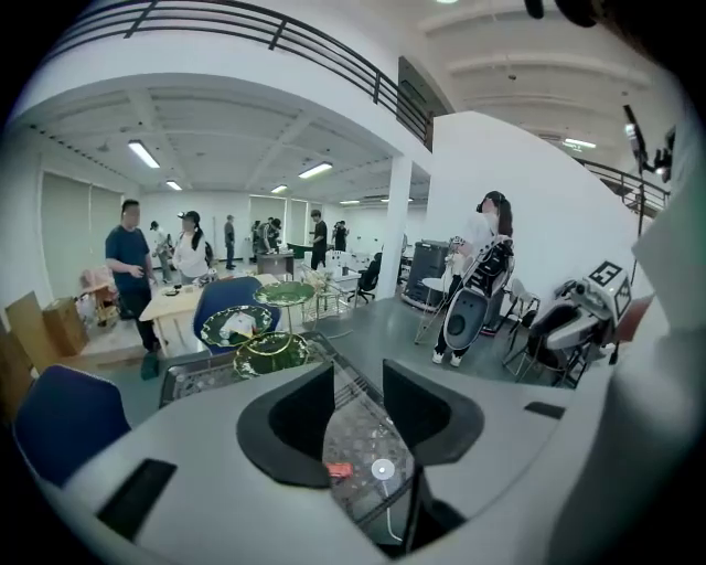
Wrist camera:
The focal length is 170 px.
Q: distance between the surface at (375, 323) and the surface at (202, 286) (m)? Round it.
2.1 metres
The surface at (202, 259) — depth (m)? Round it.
That's 1.5 metres.
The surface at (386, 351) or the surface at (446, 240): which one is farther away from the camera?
The surface at (446, 240) is further away.
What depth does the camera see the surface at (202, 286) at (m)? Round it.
About 1.4 metres from the camera.
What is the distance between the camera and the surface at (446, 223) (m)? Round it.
Close to 2.8 metres.
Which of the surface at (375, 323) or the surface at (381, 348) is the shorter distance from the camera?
It looks like the surface at (381, 348) is nearer.
